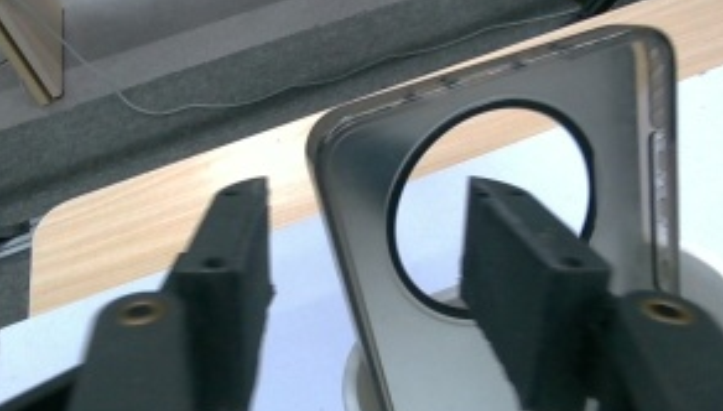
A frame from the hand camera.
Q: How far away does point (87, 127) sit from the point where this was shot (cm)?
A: 140.5
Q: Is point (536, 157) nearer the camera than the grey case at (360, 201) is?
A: no
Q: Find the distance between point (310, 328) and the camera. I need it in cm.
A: 24.1
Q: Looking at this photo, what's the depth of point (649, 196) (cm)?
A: 12.9
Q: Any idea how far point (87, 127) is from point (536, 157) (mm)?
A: 1407
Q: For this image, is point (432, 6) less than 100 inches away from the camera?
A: yes
